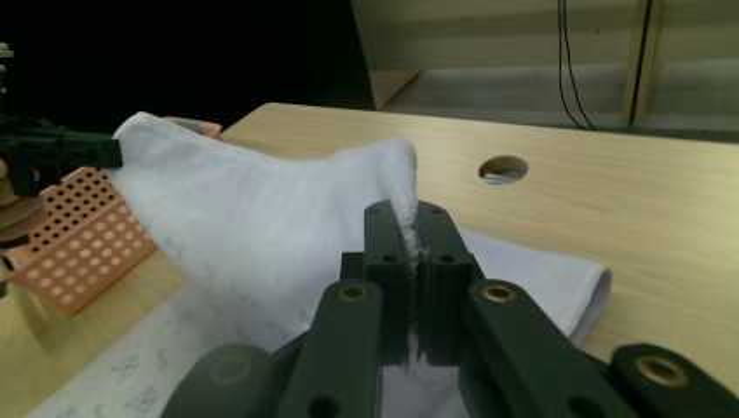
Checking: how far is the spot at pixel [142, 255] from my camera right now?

47.4 centimeters, roughly.

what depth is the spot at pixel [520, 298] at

Estimated at 6.7 centimeters.

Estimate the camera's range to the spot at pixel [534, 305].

Somewhere near 6.5 centimeters.

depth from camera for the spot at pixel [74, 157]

The camera is 29.3 centimeters from the spot at pixel [74, 157].

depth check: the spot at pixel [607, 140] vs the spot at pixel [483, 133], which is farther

The spot at pixel [483, 133] lies farther out.

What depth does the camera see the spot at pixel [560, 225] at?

It's about 31.9 centimeters away.

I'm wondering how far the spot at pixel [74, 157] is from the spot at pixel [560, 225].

Roughly 39.6 centimeters in a straight line.

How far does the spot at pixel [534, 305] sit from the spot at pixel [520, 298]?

Just about 0.3 centimeters.

